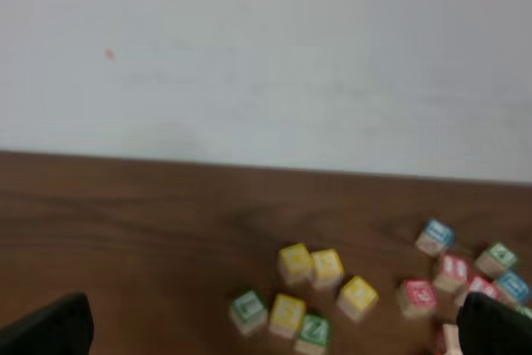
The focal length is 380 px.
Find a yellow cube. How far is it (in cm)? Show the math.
Pixel: (327, 261)
Edge pixels: (326, 250), (328, 287)
Span in pixels = √((328 - 326)² + (287 - 250)²) = 37 px
Real span ≈ 4.4 cm
Depth = focal length · real span / span in pixels = 380 · 4.4 / 37 = 45.2 cm
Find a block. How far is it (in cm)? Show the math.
Pixel: (355, 302)
Edge pixels: (343, 286), (370, 310)
Span in pixels = √((370 - 343)² + (310 - 286)²) = 36 px
Real span ≈ 3.7 cm
Depth = focal length · real span / span in pixels = 380 · 3.7 / 36 = 39.1 cm
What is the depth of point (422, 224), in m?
0.524
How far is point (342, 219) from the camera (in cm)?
51.8
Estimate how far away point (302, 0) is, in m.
0.398
